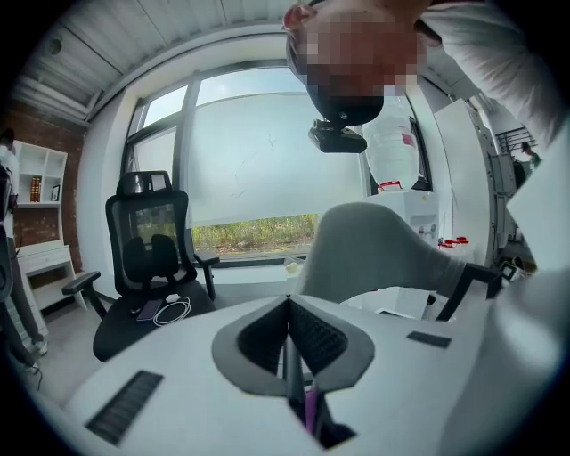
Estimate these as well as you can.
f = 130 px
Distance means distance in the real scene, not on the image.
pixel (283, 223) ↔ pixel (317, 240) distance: 81.4 centimetres
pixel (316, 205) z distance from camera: 109.6 centimetres
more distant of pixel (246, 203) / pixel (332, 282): pixel (246, 203)
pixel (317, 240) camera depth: 31.9 centimetres
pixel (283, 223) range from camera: 112.4 centimetres
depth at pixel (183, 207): 70.9 centimetres
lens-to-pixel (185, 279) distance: 67.3 centimetres
